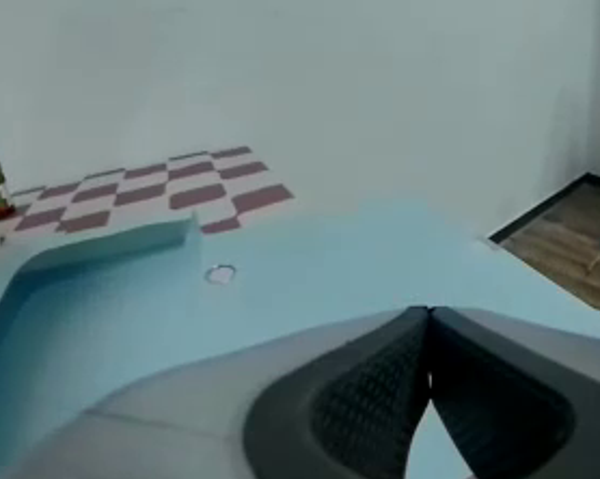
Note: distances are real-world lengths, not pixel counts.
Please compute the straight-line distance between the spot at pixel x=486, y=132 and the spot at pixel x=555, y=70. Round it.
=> around 0.63 metres
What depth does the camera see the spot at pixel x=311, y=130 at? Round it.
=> around 0.83 metres
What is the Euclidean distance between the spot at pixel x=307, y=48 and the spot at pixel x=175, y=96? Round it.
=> around 0.33 metres
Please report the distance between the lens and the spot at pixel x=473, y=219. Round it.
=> around 1.26 metres
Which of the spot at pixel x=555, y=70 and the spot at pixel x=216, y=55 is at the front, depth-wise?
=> the spot at pixel x=216, y=55
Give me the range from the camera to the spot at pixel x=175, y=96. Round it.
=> around 0.69 metres
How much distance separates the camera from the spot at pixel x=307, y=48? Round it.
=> around 0.73 metres
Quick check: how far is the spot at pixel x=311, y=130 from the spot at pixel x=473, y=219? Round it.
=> around 0.85 metres
